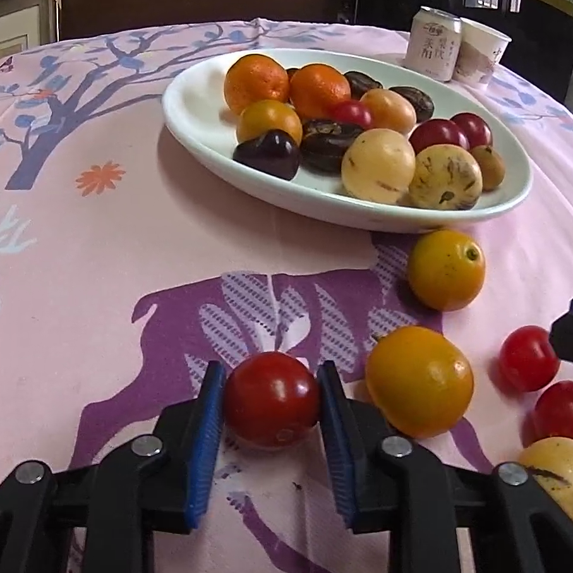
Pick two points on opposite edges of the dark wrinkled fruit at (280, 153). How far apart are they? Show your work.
Actual size ≈ 2.9 cm
Edge pixels: (245, 141), (300, 160)
Apparent size = √((300 - 245)² + (160 - 141)²) = 58 px
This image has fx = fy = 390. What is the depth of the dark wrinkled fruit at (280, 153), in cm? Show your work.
Distance from the camera = focal length · actual size / apparent size = 390 · 2.9 / 58 = 19.5 cm
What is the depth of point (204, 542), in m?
0.100
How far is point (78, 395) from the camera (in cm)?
12.9
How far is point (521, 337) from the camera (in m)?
0.136
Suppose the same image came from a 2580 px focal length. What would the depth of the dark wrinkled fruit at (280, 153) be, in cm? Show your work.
Distance from the camera = focal length · actual size / apparent size = 2580 · 2.9 / 58 = 129.0 cm
